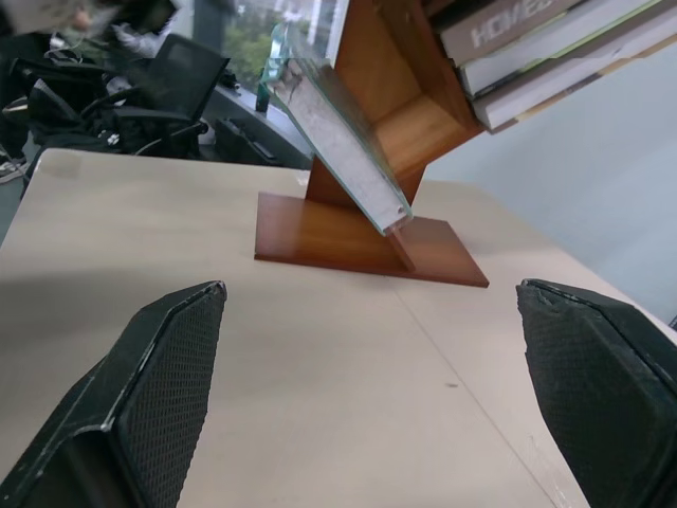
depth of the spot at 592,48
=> roughly 361 millimetres
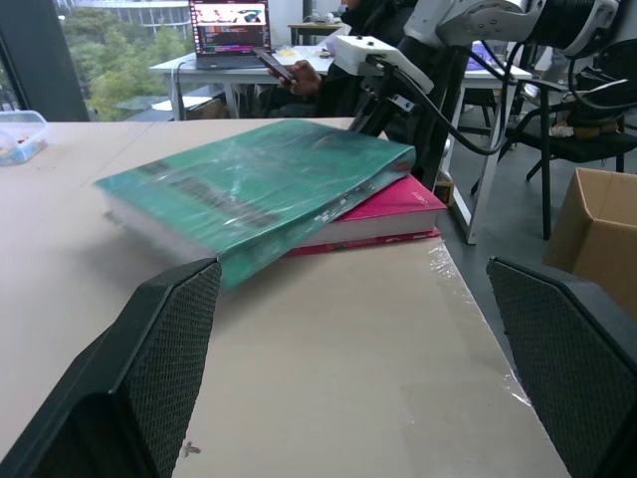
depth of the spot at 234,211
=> roughly 272 millimetres
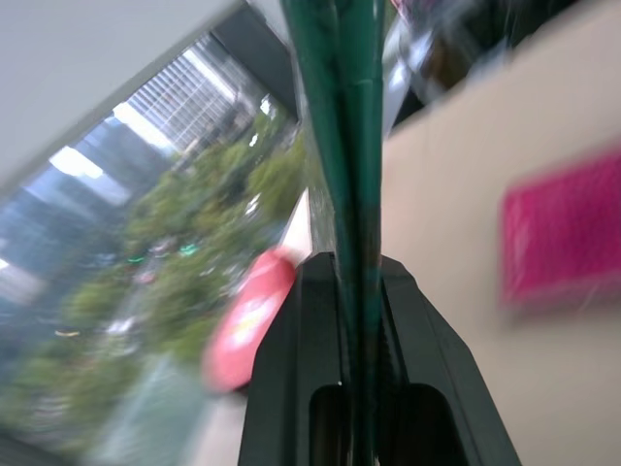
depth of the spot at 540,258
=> roughly 325 millimetres
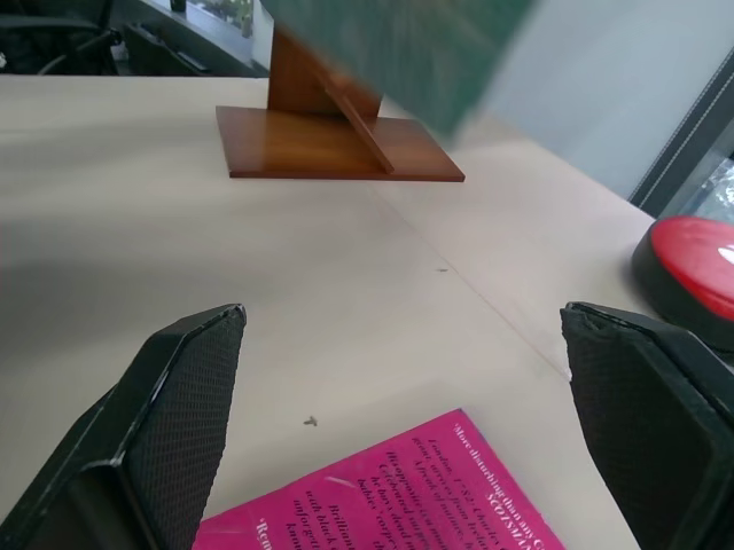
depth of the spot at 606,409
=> roughly 81 millimetres
